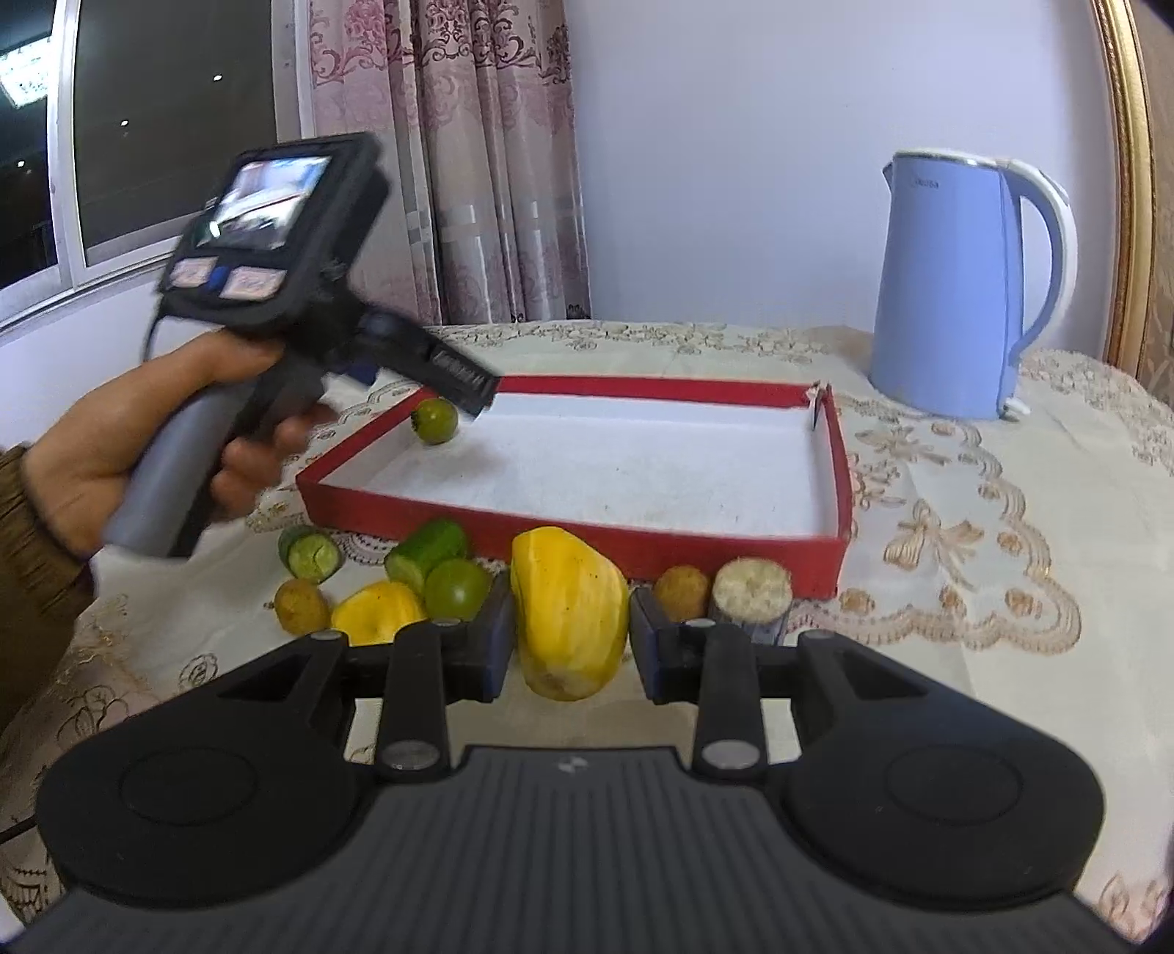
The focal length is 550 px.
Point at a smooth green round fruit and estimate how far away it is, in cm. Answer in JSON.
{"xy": [434, 419], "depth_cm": 41.3}
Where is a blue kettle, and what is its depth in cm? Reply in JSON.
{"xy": [952, 336], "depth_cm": 37.6}
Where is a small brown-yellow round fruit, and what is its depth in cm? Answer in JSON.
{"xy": [299, 607], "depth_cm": 23.2}
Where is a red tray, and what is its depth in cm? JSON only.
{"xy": [666, 472], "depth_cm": 35.2}
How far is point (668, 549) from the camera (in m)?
0.243
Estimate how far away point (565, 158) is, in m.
1.273
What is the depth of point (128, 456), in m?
0.163
